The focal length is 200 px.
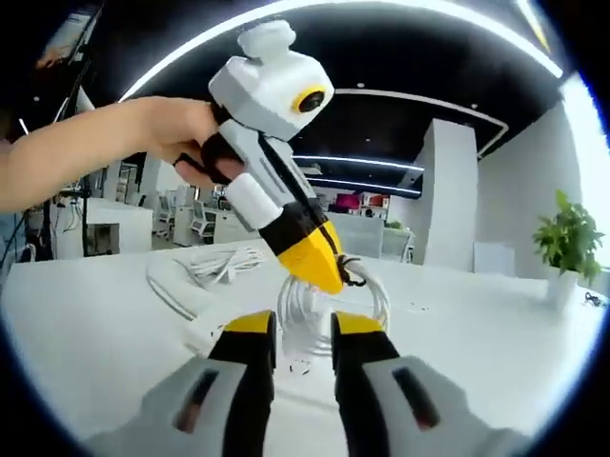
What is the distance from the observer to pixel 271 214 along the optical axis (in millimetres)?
111

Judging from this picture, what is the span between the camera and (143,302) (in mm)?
223

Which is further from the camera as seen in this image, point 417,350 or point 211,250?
point 211,250

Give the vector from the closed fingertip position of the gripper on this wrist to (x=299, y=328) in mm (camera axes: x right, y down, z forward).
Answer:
(-15, 21, 11)

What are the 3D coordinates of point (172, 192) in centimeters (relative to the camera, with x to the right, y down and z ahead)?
(-277.2, -72.9, 352.6)

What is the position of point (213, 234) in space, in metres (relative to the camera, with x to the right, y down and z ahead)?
(-1.476, 0.118, 3.066)

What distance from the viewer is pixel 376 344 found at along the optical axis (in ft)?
0.246

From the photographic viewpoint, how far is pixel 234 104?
0.100 meters

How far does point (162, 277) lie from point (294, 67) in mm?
426

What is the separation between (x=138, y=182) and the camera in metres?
4.122

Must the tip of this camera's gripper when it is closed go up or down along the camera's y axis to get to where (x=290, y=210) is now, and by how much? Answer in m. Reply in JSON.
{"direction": "up", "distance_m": 0.065}

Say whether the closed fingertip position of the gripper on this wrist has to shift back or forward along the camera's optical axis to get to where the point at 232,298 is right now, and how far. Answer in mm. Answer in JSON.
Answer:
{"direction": "forward", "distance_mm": 202}

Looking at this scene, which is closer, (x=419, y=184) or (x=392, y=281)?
(x=392, y=281)

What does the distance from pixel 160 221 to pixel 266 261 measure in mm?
4068

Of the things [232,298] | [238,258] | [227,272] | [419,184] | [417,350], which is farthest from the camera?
[419,184]

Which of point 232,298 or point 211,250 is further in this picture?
point 211,250

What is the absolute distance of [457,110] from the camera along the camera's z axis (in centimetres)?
188.0

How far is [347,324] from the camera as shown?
9.6 centimetres

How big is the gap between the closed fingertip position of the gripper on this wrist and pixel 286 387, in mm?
94

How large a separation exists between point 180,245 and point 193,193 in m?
1.070

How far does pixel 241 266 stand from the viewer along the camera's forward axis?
0.474 meters

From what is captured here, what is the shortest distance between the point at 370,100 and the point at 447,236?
2188 mm

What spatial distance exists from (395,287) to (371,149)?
13.372 feet

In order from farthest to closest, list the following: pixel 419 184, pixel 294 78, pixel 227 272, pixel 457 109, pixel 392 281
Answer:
pixel 419 184 → pixel 457 109 → pixel 392 281 → pixel 227 272 → pixel 294 78

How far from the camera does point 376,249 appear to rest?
3.754 ft

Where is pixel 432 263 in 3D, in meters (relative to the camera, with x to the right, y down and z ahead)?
(1.652, 0.463, 2.198)

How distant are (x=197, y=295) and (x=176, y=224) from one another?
12.418ft
